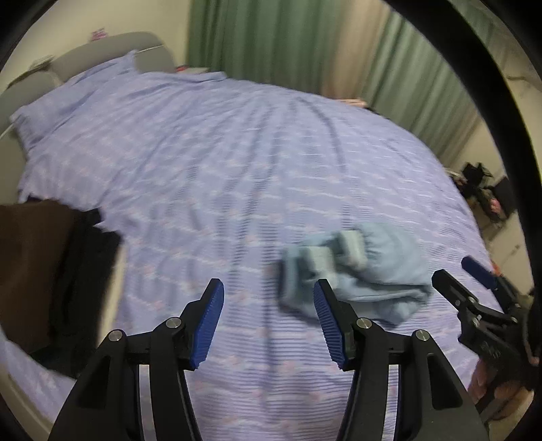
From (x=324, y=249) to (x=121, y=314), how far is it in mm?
333

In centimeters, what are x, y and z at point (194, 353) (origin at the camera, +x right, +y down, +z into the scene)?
(-2.7, 4.5, 6.4)

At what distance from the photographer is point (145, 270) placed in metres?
0.300

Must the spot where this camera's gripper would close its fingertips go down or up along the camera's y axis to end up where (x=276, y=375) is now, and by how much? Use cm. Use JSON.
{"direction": "down", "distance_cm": 16.7}

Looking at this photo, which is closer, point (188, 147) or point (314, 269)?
point (314, 269)

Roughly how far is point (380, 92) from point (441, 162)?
131.1 cm

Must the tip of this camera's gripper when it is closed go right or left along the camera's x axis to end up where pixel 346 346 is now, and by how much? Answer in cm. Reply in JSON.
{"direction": "right", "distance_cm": 3.0}

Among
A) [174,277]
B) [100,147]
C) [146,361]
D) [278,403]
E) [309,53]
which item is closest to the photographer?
[146,361]

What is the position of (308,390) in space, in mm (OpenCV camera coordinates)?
(57, 228, 228)

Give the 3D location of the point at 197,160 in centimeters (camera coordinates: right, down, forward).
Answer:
(-16.7, -16.4, 45.7)

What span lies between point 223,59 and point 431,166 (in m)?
1.947

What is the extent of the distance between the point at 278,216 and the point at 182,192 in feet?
0.666

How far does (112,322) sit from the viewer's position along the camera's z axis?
23.8 cm

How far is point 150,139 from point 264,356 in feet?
1.910

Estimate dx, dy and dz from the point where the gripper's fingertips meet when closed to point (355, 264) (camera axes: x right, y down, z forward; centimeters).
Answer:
(12.0, 1.2, 13.8)

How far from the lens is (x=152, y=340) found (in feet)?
0.205

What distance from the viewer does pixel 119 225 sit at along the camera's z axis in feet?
1.087

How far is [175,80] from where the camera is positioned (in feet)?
2.261

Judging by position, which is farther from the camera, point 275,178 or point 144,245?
point 275,178

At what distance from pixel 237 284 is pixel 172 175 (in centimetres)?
28.5

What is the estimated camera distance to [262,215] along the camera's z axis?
39.3cm

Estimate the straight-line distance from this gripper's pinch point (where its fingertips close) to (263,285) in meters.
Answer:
0.194

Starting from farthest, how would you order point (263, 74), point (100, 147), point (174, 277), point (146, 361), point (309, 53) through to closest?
1. point (263, 74)
2. point (309, 53)
3. point (100, 147)
4. point (174, 277)
5. point (146, 361)

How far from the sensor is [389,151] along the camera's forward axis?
73.2 centimetres

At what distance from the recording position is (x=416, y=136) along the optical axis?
68.76 inches

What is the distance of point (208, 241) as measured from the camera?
0.349m

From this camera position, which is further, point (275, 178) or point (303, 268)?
point (275, 178)
